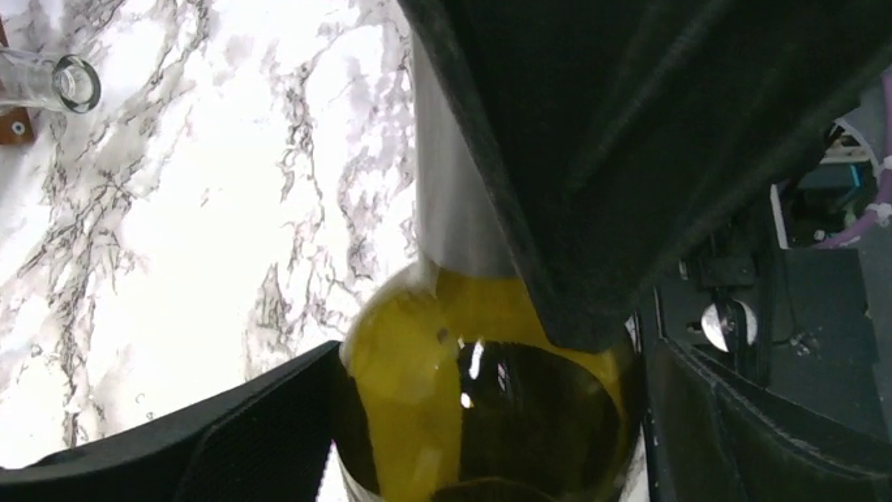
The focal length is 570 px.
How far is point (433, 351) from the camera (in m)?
0.11
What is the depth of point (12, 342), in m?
0.32
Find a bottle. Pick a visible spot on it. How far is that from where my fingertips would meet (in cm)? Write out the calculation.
Where the fingertips would meet: at (499, 353), depth: about 14.9 cm
Bottle: at (488, 417), depth: about 10.9 cm
Ahead = object depth - fingertip depth = 10.9 - 14.9 = -4.0 cm
Right of the fingertips: about 0.0 cm
Down from the fingertips: about 0.7 cm
Distance = sqrt(ahead^2 + right^2 + down^2) = sqrt((-4.0)^2 + 0.0^2 + 0.7^2) = 4.1 cm
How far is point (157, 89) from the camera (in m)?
0.37
